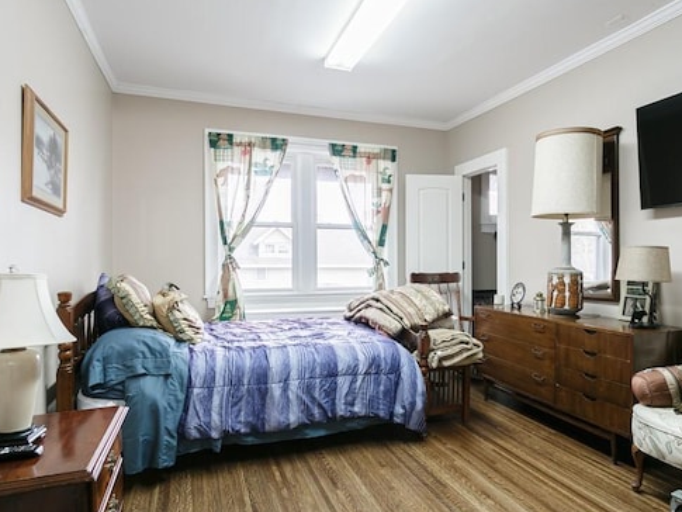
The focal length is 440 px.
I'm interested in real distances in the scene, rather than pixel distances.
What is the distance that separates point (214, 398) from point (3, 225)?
4.31 feet

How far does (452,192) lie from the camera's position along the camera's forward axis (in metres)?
4.73

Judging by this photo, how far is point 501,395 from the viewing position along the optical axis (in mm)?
3820

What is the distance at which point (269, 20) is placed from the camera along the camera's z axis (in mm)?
2928

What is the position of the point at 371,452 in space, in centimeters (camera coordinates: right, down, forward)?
(20, 122, 272)

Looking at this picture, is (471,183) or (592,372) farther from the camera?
(471,183)

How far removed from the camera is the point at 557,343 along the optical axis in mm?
2863

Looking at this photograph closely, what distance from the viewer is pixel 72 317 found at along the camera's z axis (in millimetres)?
2243

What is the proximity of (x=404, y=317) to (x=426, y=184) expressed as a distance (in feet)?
6.50

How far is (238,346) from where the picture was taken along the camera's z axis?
2.74 metres

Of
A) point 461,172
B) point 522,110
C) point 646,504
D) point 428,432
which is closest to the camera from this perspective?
point 646,504

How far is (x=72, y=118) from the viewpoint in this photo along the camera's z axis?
2.82 metres

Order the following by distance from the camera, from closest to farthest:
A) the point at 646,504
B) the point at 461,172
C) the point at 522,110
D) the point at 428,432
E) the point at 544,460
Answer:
the point at 646,504
the point at 544,460
the point at 428,432
the point at 522,110
the point at 461,172

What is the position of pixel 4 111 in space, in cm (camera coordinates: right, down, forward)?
(-132, -57, 181)

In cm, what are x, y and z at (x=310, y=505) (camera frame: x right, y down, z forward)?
(-15, 121, 213)

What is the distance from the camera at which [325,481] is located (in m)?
2.36

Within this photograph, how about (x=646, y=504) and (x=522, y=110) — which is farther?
(x=522, y=110)

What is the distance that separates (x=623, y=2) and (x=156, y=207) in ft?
12.8

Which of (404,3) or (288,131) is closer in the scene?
(404,3)

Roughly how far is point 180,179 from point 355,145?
1794mm

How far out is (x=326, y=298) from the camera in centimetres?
476

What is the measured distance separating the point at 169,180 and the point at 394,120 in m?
2.44

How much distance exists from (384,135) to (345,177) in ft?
2.30
